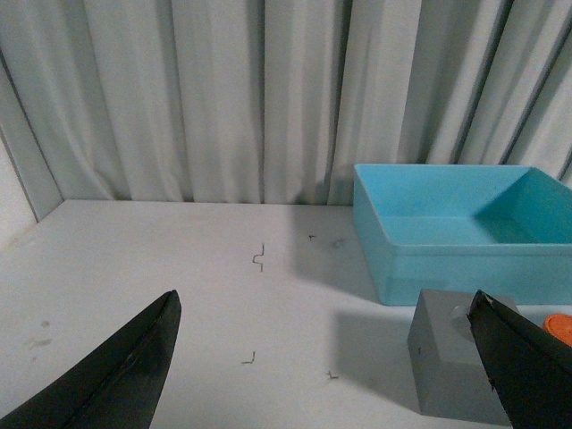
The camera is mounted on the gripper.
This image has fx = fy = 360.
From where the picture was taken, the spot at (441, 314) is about 33.6 cm away.
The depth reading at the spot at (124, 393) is 7.2 cm.
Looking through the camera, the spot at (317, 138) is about 59.8 cm away.
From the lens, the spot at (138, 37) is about 50.6 cm away.
